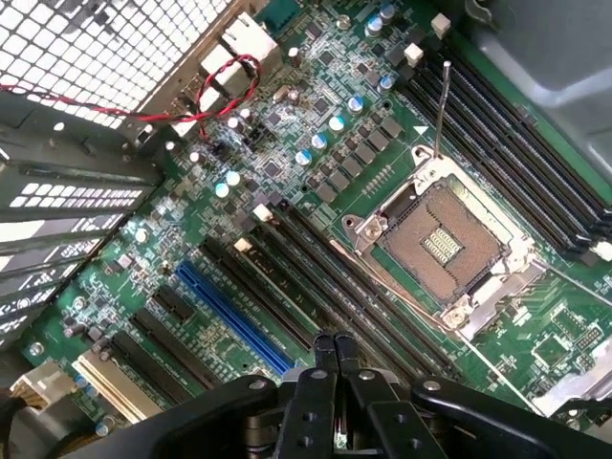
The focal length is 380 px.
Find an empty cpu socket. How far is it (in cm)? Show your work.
Pixel: (445, 244)
Edge pixels: (407, 208), (478, 279)
Apparent span = √((478 − 407)² + (279 − 208)²) = 100 px
Actual span ≈ 5.8 cm
Depth = focal length × actual span ÷ apparent span = 380 × 5.8 ÷ 100 = 22.0 cm
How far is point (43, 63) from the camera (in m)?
0.120
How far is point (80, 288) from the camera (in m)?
0.230
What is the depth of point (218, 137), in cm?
21.9
